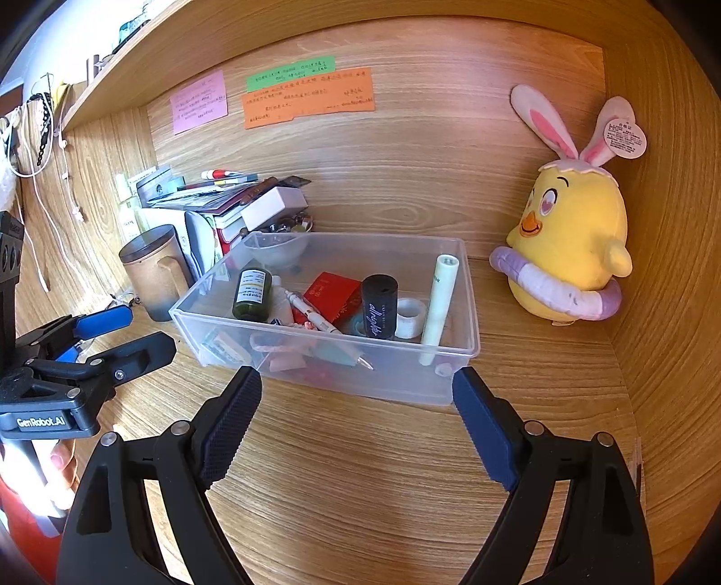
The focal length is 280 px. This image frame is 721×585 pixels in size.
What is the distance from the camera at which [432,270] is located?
0.306 metres

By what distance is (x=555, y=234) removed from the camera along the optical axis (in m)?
0.203

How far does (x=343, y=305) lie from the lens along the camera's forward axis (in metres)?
0.288

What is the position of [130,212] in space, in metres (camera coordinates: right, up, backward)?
(-0.335, 0.129, -0.300)

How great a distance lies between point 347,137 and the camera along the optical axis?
338mm

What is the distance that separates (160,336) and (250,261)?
0.746ft

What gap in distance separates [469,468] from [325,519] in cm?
10.8

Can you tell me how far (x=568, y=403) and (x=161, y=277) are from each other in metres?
0.469

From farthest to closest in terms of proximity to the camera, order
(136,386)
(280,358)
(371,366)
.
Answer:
1. (136,386)
2. (280,358)
3. (371,366)

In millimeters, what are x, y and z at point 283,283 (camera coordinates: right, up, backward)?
(-99, 21, -372)

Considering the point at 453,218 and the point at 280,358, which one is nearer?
the point at 280,358

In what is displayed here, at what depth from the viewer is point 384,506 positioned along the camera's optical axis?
150 millimetres

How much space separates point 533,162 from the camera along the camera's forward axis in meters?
0.276

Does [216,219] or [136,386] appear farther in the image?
[216,219]

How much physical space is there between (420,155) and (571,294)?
9.90 inches

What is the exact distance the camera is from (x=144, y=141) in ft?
1.250

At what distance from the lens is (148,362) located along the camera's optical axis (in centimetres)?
11.1

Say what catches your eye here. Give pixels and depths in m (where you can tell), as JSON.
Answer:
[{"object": "dark green bottle", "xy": [253, 295], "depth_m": 0.280}, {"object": "clear plastic bin", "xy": [468, 296]}, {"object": "yellow bunny plush", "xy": [572, 251], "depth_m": 0.190}, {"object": "pale green tube", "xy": [439, 308], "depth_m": 0.200}, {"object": "black tube", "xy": [378, 306], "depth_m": 0.192}]
